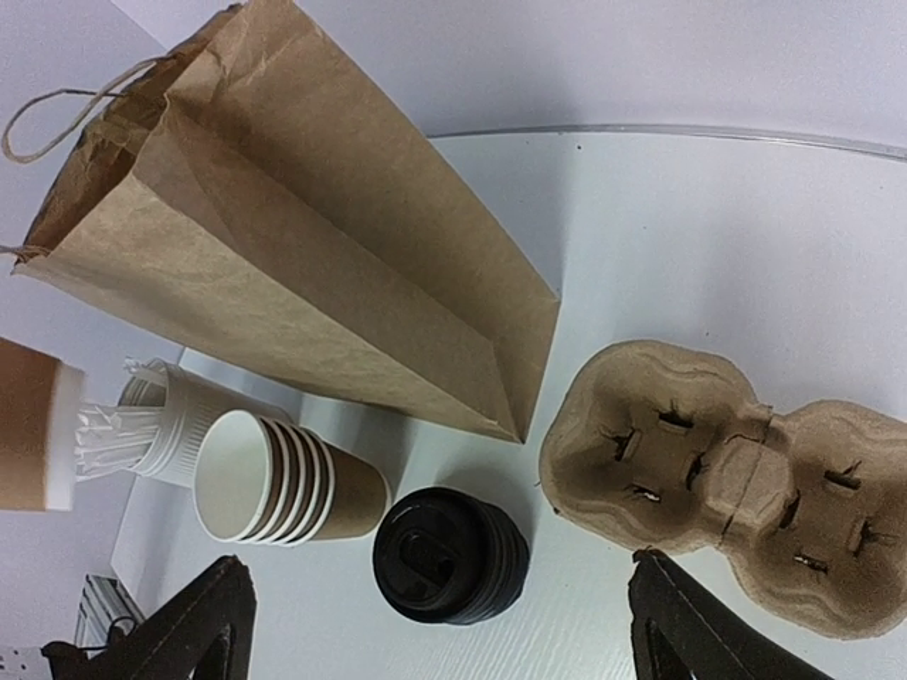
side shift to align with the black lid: Right: 7 mm.
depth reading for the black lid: 267 mm.
